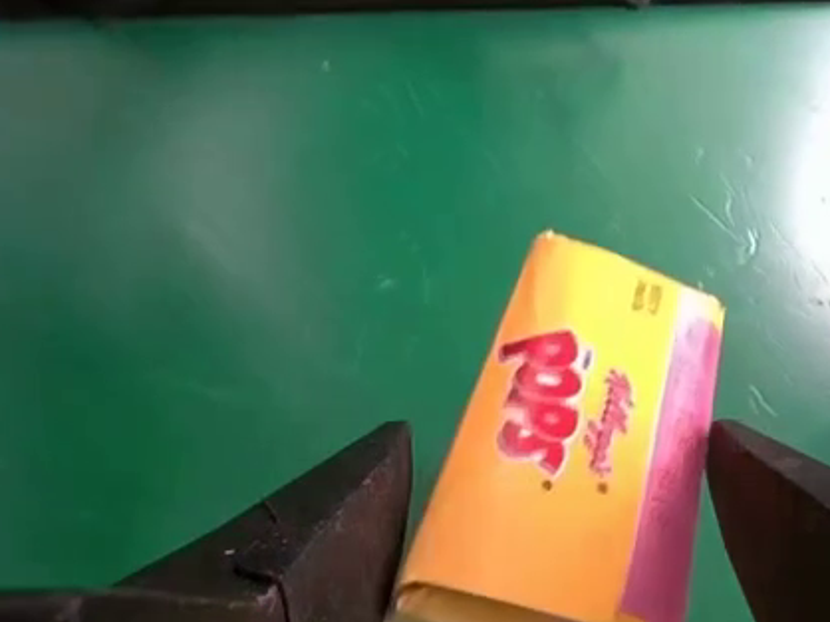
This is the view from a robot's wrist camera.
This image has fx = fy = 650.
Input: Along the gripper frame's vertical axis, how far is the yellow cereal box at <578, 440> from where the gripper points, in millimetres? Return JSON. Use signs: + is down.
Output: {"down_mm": -8}
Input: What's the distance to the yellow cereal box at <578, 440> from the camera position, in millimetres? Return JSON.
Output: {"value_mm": 98}
